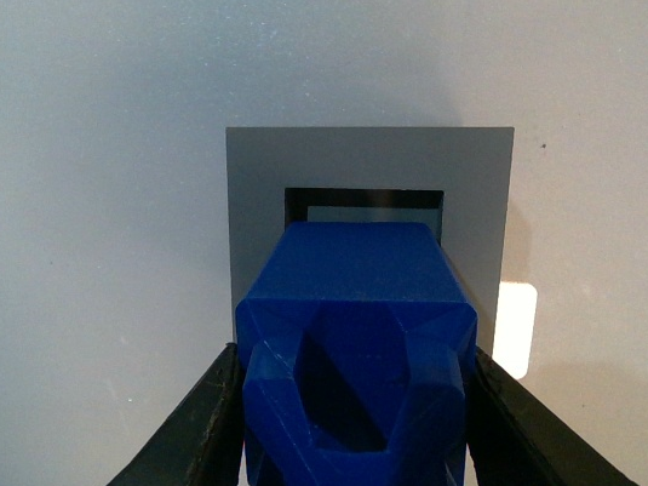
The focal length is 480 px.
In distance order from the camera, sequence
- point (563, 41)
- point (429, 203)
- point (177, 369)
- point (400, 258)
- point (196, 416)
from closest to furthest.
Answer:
point (196, 416)
point (400, 258)
point (429, 203)
point (563, 41)
point (177, 369)

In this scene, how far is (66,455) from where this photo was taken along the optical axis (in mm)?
279

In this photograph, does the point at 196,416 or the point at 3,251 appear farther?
the point at 3,251

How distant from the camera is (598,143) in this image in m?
0.22

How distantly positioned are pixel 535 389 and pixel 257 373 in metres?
0.20

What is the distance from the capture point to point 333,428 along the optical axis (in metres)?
0.09

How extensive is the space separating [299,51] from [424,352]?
18.4 cm

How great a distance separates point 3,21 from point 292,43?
15.0 centimetres

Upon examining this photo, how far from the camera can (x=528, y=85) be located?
217mm

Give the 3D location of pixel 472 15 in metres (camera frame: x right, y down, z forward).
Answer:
(0.066, -0.100, 0.215)

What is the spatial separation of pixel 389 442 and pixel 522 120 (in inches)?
7.37

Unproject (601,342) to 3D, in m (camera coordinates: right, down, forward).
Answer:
(0.133, 0.048, 0.231)

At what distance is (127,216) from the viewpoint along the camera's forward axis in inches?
9.86

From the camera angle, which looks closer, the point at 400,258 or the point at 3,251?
the point at 400,258

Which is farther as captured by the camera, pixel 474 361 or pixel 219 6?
pixel 219 6

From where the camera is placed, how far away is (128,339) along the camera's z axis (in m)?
0.26

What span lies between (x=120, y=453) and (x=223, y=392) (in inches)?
9.47

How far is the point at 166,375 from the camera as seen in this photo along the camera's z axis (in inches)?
10.31

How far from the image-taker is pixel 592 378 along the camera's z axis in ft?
0.77

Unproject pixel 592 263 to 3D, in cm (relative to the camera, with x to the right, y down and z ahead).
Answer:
(12.5, 1.0, 22.6)

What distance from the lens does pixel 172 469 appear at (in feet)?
0.21

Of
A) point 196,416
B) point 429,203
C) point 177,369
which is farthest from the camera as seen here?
point 177,369

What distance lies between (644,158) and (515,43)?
77mm
